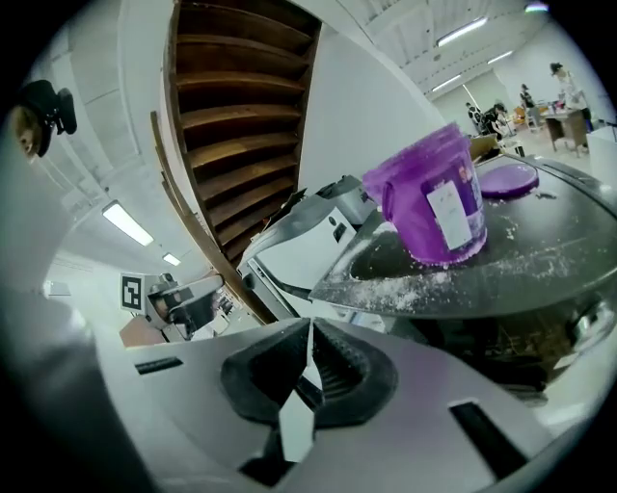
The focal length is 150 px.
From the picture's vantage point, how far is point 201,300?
21.9 cm

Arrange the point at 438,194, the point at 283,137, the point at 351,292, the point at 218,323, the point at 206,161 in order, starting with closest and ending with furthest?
the point at 438,194
the point at 351,292
the point at 206,161
the point at 283,137
the point at 218,323

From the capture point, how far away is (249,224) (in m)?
1.61

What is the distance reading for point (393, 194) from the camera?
0.16m

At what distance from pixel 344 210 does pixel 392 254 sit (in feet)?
3.00

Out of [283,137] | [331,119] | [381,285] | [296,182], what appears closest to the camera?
[381,285]

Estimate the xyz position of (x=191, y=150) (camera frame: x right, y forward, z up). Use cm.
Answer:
(-85.9, 74.6, 68.3)

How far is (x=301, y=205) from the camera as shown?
0.64 metres

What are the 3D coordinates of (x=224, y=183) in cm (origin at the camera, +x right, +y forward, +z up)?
(-76.3, 109.5, 54.8)

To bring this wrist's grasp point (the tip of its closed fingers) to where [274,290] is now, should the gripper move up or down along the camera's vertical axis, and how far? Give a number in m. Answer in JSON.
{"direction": "down", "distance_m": 0.176}

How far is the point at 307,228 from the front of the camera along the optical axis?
0.58m

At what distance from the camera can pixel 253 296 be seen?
1.48m

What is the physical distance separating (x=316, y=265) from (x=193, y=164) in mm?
1064

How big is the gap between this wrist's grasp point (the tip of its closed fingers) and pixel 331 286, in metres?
0.23

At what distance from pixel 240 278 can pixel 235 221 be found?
633 mm

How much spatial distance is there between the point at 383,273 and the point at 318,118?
1686mm

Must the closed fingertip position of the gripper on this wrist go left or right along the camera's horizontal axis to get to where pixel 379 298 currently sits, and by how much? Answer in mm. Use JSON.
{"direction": "right", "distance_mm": 110}

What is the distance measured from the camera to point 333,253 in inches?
24.39

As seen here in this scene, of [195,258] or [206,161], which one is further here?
[195,258]

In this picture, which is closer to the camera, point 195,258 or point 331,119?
point 331,119

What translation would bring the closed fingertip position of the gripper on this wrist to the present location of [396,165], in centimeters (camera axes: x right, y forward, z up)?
(10.2, 3.1, 14.4)

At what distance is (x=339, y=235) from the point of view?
26.80 inches

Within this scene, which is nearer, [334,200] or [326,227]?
[326,227]

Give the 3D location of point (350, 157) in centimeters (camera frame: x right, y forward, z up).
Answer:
(39.4, 133.5, 91.6)

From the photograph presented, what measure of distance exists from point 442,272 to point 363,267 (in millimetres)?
165

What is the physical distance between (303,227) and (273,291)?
1.266 ft

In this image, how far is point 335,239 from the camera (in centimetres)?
65.0
